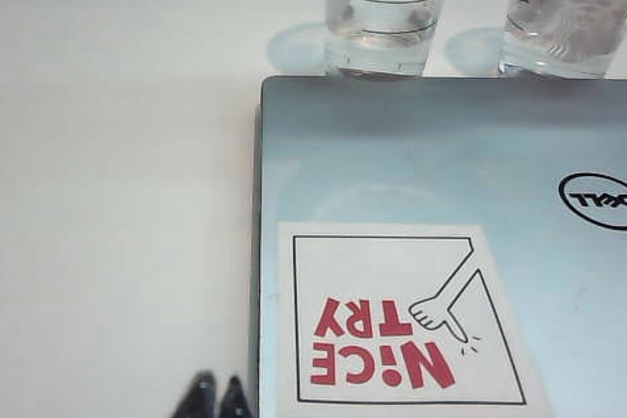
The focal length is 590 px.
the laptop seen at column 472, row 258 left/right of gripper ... right
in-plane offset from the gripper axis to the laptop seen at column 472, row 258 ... right by 8.9 centimetres / down by 7.9 centimetres
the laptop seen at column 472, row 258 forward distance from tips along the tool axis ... 13.5 centimetres
